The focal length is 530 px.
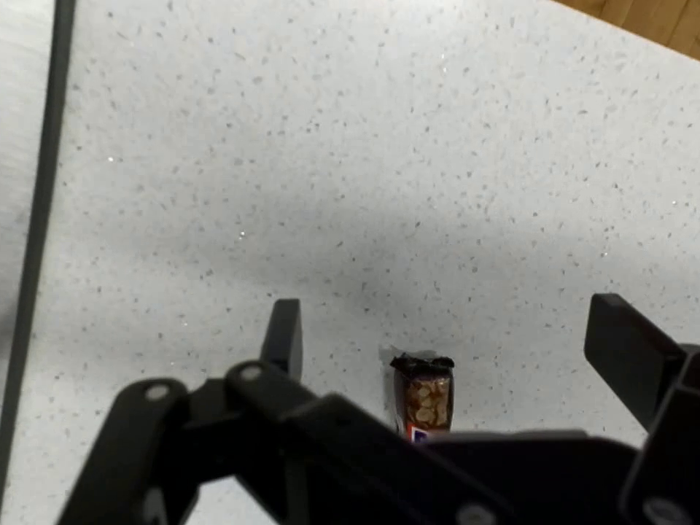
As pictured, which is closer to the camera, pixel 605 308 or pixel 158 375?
pixel 605 308

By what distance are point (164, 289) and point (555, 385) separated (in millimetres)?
226

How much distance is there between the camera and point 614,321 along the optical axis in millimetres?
146

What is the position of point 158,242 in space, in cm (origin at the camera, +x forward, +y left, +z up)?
(24.8, 9.0, 0.9)

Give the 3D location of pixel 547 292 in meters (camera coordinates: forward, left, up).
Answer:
(0.293, -0.108, -0.017)

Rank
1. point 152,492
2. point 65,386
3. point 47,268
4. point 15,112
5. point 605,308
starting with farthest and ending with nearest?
point 65,386 > point 47,268 > point 15,112 > point 605,308 > point 152,492

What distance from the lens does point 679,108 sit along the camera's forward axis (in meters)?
0.267

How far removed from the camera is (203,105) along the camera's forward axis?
9.07 inches

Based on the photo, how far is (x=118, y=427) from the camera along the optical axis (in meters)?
0.097

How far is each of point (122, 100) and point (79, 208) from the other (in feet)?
0.172

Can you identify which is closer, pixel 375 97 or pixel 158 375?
pixel 375 97

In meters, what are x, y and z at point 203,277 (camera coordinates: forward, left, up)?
(0.257, 0.071, -0.007)

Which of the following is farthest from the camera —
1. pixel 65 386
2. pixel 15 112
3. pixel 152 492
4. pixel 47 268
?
pixel 65 386

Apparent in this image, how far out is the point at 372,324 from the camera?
11.08 inches

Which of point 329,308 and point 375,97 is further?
point 329,308

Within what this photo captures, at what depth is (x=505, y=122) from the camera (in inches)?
10.06

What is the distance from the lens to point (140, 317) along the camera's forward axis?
259 mm

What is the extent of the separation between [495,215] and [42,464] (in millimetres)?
268

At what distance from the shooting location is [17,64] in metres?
0.212

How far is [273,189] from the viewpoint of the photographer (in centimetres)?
24.8

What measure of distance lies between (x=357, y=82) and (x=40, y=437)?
23.7 centimetres

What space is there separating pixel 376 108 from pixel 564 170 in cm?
10.2

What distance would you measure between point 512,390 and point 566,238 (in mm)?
94
